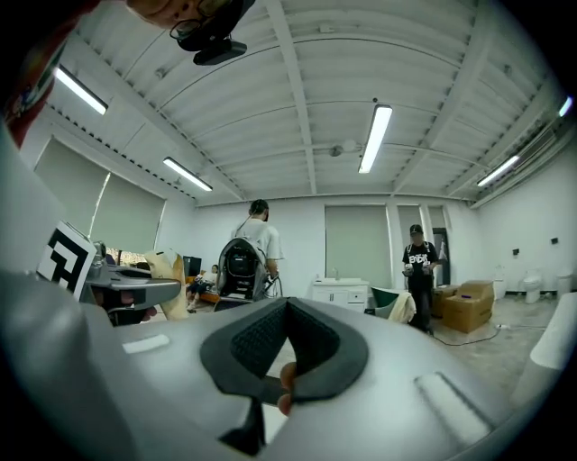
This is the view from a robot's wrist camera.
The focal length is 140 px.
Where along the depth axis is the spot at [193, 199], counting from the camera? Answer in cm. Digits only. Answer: 369.3
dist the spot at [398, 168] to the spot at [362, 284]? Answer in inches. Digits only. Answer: 89.5
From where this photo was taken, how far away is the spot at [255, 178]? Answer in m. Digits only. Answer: 2.773
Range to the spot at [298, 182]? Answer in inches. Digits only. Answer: 112.9
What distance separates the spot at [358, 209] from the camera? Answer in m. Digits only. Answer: 2.941
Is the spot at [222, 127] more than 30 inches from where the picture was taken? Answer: yes
